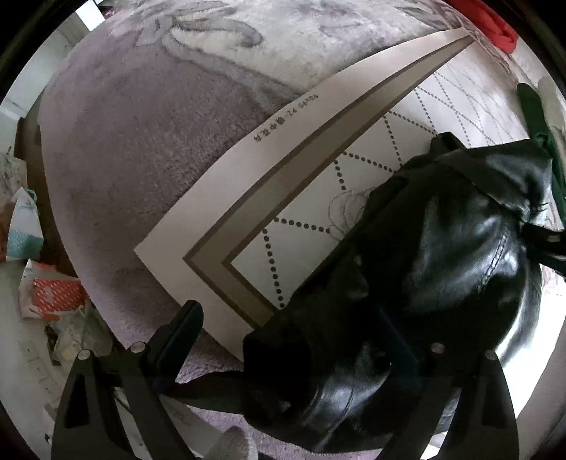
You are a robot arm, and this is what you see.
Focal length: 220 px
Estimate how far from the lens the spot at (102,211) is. 126 mm
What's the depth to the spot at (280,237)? 135 mm
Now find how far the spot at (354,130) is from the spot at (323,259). 99 mm
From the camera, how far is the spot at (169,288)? 127 mm
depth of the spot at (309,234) 136 mm
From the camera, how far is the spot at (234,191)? 134 mm
